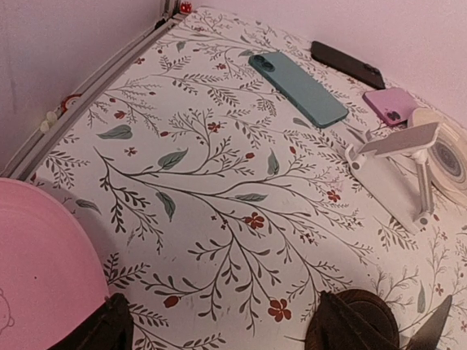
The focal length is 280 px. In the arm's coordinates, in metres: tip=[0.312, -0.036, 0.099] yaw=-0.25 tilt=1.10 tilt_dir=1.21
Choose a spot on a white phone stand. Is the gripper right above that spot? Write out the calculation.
White phone stand: pixel (409, 203)
Where the gripper would land: (194, 326)
Offset right in the picture ~ 0.239 m
Offset up in the picture ~ 0.115 m
Picture right, in the arm's axes = (cos(yaw), sin(yaw)) = (cos(-0.25), sin(-0.25)) = (0.969, -0.247)
Picture up, in the arm's axes = (-sin(yaw), cos(yaw)) = (0.247, 0.969)
Move = offset right * picture right + offset up * picture up = 0.239 * (0.969, -0.247) + 0.115 * (0.247, 0.969) = (0.260, 0.052) m
Goal = tip + move = (0.312, -0.036) + (0.260, 0.052) = (0.572, 0.016) m
Length of the move = sqrt(0.260**2 + 0.052**2) = 0.265 m
Lined up (within 0.02 m)? 0.265 >= 0.02, so no
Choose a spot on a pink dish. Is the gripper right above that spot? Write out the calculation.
Pink dish: pixel (35, 279)
Where the gripper would land: (194, 326)
Offset right in the picture ~ -0.116 m
Offset up in the picture ~ 0.016 m
Picture right, in the arm's axes = (cos(yaw), sin(yaw)) = (cos(-0.25), sin(-0.25)) = (0.969, -0.247)
Picture up, in the arm's axes = (-sin(yaw), cos(yaw)) = (0.247, 0.969)
Move = offset right * picture right + offset up * picture up = -0.116 * (0.969, -0.247) + 0.016 * (0.247, 0.969) = (-0.108, 0.044) m
Goal = tip + move = (0.312, -0.036) + (-0.108, 0.044) = (0.204, 0.008) m
Length of the move = sqrt((-0.108)**2 + 0.044**2) = 0.117 m
Lined up (within 0.02 m)? 0.117 >= 0.02, so no
